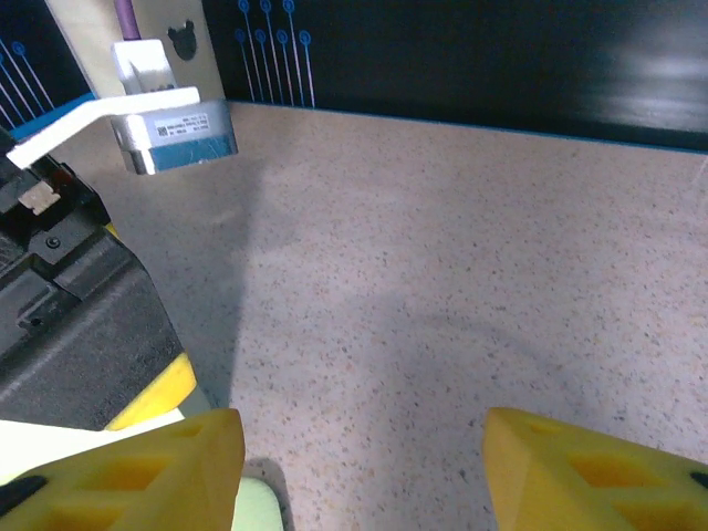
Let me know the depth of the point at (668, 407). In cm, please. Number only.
25.7
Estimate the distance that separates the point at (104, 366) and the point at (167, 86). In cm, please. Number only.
11.1
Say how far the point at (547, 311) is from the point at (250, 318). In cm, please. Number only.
22.4
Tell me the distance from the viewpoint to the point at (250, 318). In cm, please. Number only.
33.9
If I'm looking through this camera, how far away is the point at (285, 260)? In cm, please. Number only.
38.5
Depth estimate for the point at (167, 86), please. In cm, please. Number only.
17.3
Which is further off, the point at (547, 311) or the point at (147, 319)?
point at (547, 311)
